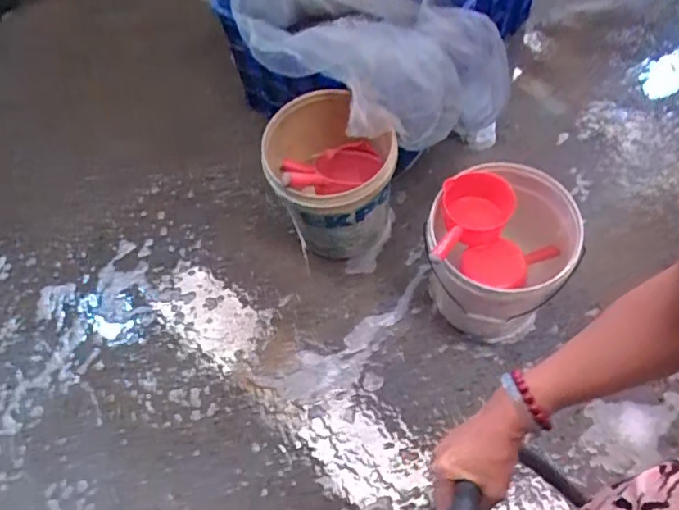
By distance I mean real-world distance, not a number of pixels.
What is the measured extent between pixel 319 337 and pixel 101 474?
1.996 ft

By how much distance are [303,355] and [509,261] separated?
22.07 inches

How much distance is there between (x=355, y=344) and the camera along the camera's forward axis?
56.53 inches

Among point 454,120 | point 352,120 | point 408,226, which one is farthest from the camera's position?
point 408,226

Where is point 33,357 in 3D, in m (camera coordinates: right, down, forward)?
(-0.791, 0.265, 1.455)

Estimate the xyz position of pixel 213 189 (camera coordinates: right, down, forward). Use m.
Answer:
(-0.379, -0.196, 1.694)

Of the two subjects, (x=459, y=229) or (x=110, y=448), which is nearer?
(x=459, y=229)

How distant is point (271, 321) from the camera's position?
150.3cm

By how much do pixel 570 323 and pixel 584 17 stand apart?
1172mm

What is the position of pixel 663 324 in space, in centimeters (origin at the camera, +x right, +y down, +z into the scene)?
(26.8, 5.7, 46.7)

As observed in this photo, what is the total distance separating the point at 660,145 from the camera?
1.702 meters

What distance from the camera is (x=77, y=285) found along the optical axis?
1552 mm

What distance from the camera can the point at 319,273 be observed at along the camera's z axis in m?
1.535

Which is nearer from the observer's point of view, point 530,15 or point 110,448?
point 110,448

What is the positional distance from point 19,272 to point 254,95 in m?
0.820

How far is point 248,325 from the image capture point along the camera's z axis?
1.480 meters

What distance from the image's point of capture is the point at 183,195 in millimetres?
1668

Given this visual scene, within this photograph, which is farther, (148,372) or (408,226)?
(408,226)

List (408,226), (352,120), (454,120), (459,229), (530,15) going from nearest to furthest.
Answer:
1. (459,229)
2. (352,120)
3. (454,120)
4. (408,226)
5. (530,15)

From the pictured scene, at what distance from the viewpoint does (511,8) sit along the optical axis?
1882 mm

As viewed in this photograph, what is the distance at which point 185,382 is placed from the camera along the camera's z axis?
1408 mm

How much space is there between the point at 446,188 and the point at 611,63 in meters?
1.071

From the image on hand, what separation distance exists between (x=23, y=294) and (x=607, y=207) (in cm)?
163.4
